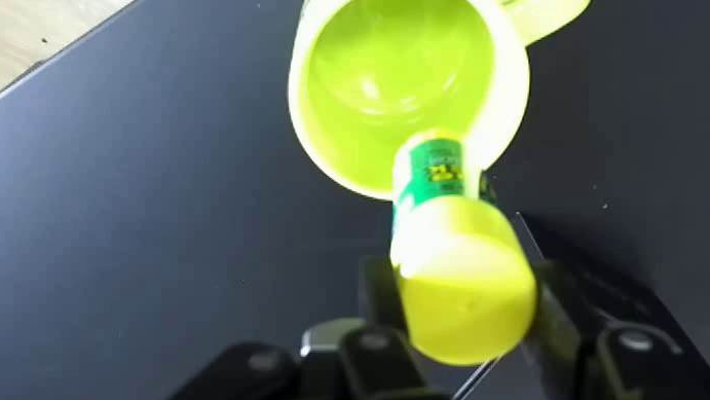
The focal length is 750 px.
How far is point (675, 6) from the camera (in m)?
0.352
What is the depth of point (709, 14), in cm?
35.4
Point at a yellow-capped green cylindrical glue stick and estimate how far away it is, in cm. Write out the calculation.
Position in the image: (464, 275)
Endpoints: (392, 262), (513, 231)
Size in the image = sqrt((513 - 392)**2 + (262 - 231)**2) = 125 px
Physical size ~ 2.8 cm
Distance = focal length * physical size / size in the image = 750 * 2.8 / 125 = 16.8 cm
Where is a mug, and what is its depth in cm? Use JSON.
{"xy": [414, 35], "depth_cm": 33.8}
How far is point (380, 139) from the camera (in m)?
0.320
